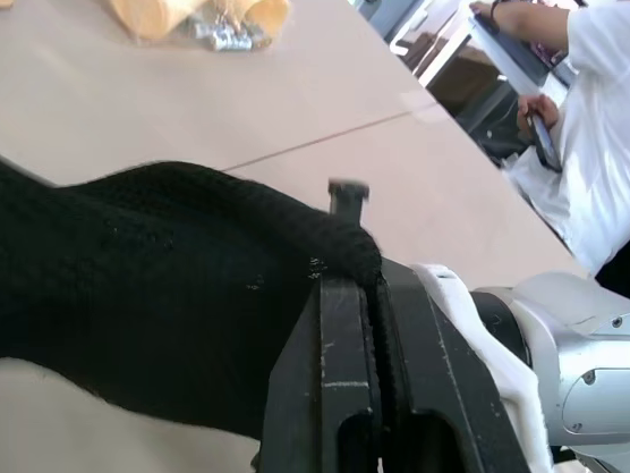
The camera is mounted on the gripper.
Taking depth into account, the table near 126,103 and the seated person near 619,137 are 97.5 cm apart.
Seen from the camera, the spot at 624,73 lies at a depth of 89.9 cm.
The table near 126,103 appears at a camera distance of 29.3 cm.
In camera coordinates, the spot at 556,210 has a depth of 92.7 cm.
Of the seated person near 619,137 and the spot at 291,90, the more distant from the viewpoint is the seated person near 619,137.
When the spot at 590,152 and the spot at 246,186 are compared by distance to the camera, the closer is the spot at 246,186.
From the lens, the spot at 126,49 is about 32.0 cm away.
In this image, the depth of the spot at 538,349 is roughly 15.4 cm.
